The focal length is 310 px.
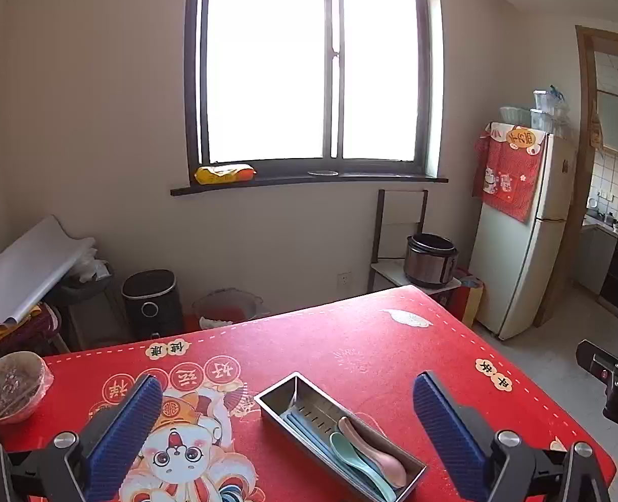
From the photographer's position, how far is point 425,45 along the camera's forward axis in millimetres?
1548

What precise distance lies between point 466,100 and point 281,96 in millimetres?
1198

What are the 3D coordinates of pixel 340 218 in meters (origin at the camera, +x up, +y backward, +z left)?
(0.167, -1.583, -0.160)

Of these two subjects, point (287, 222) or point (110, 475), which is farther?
point (287, 222)

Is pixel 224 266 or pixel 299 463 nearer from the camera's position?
pixel 299 463

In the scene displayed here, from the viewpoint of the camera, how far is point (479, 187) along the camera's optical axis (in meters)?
1.829

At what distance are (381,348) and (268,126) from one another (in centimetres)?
116.1

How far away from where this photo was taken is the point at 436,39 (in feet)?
4.878

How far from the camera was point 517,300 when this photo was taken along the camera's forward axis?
1.625 meters

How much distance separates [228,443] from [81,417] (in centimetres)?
28.9

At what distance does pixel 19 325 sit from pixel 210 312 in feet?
2.832

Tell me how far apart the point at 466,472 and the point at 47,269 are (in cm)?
116.5

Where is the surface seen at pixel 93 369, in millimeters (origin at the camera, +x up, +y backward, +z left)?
(-242, -510, 456)

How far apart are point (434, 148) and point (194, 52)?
1.435 m

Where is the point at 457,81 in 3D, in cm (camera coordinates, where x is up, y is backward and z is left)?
(108.6, -158.7, -94.0)

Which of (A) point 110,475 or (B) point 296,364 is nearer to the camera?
(A) point 110,475

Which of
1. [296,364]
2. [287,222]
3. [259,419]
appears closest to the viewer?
[259,419]

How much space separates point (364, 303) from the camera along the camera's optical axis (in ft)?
2.669

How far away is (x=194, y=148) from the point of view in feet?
4.054

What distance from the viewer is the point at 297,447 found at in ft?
1.351

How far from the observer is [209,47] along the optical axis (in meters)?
1.126

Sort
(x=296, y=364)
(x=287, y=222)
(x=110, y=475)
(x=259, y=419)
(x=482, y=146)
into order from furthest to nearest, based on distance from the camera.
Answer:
(x=482, y=146), (x=287, y=222), (x=296, y=364), (x=259, y=419), (x=110, y=475)

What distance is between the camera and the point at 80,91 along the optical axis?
2.838ft
